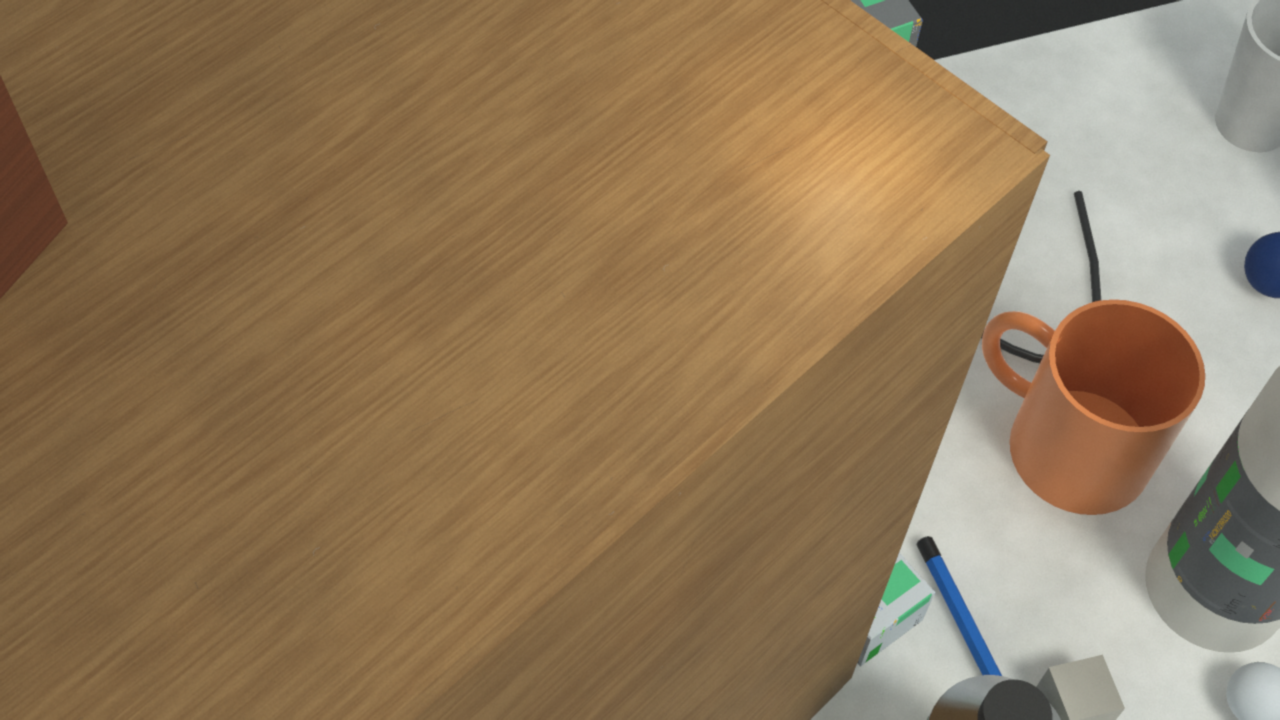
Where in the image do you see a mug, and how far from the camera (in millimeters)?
(1111, 381), 932 millimeters

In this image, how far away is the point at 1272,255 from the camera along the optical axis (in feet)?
3.16

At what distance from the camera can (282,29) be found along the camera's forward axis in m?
0.51

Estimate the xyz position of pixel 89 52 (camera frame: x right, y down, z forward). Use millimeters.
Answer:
(-167, -94, 499)

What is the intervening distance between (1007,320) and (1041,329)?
0.065ft

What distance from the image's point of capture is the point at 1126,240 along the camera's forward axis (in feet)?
3.32

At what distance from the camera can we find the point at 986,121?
0.49 metres

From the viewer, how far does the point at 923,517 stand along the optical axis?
2.980ft

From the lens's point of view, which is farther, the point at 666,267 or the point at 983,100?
the point at 983,100

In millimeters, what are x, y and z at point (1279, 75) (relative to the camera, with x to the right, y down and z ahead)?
(383, -170, 982)

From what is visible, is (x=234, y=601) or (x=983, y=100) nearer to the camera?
(x=234, y=601)

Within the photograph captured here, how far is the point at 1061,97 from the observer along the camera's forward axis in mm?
1071

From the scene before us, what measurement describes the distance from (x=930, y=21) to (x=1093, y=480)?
161.7 centimetres

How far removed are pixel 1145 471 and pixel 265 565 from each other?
59.1 cm

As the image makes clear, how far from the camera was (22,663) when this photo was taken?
1.302 feet

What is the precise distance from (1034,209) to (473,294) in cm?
64.2

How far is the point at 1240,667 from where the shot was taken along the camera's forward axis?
84.6 centimetres

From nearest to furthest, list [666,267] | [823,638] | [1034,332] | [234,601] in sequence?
1. [234,601]
2. [666,267]
3. [823,638]
4. [1034,332]
